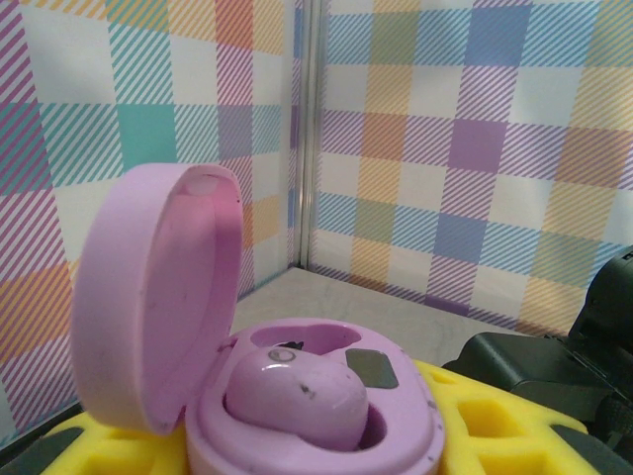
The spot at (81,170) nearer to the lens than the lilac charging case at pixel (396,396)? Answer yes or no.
No.
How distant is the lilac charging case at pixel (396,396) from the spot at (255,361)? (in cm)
~2.4 centimetres.
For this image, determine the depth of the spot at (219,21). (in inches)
~22.7 inches.
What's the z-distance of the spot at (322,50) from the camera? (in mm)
~782 millimetres.
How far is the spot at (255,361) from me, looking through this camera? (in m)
~0.063 metres.
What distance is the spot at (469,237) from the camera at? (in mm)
~743 millimetres.
